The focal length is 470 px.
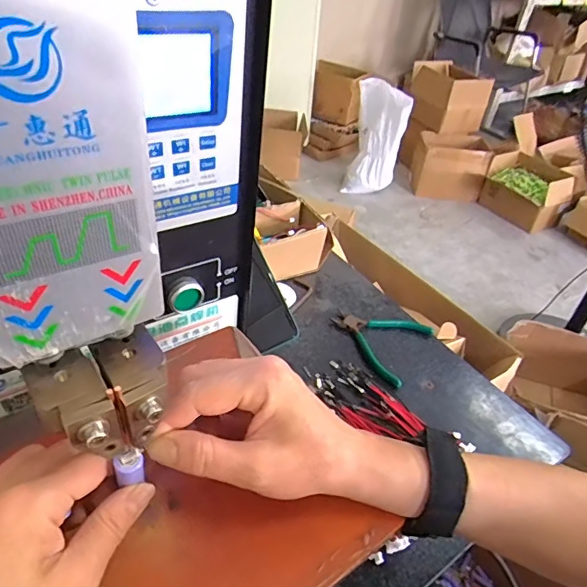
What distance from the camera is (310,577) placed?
24.8 cm

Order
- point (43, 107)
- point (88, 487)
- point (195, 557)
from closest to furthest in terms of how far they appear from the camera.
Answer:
1. point (43, 107)
2. point (88, 487)
3. point (195, 557)

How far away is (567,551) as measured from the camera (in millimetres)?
274

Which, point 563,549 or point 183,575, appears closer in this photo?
point 183,575

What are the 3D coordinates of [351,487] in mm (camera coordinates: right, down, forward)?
(32, 106, 253)

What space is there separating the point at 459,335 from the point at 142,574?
0.963 meters

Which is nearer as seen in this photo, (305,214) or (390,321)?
(390,321)

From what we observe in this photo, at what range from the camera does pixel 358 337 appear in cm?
57.7

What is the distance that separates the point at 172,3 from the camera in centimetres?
26.5

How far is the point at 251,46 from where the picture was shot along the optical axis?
0.305 meters

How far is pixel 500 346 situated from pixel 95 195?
3.516 ft

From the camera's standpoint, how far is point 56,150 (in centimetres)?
15.5

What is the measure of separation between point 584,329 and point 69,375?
239.7 centimetres

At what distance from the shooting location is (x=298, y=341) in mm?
565

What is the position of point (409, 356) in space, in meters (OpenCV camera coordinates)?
(0.141, 0.076, 0.569)

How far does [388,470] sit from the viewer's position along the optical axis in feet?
0.849

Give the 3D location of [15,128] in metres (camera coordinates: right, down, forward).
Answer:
(-0.082, -0.049, 0.145)

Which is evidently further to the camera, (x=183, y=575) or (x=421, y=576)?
(x=421, y=576)

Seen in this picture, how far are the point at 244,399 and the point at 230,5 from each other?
0.227 metres

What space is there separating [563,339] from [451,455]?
138.4cm

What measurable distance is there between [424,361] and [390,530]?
1.034ft

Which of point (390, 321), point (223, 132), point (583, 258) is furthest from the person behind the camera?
point (583, 258)

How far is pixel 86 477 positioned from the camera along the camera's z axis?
0.744 feet
